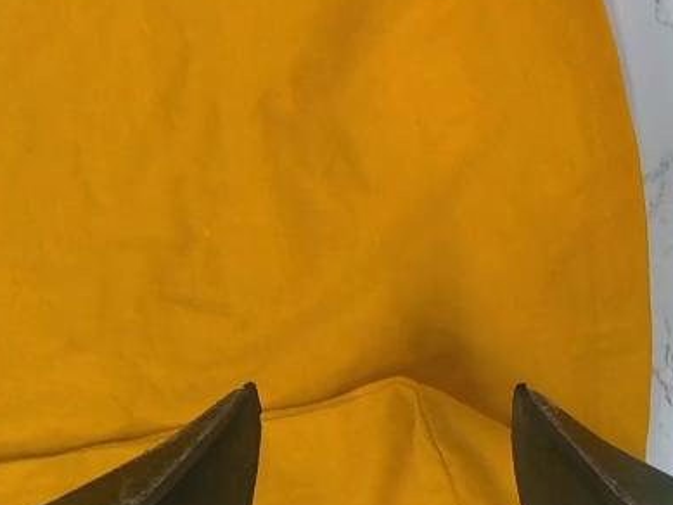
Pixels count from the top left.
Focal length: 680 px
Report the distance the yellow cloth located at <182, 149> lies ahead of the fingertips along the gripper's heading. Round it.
0.13m
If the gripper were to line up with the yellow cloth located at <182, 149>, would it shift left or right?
Left
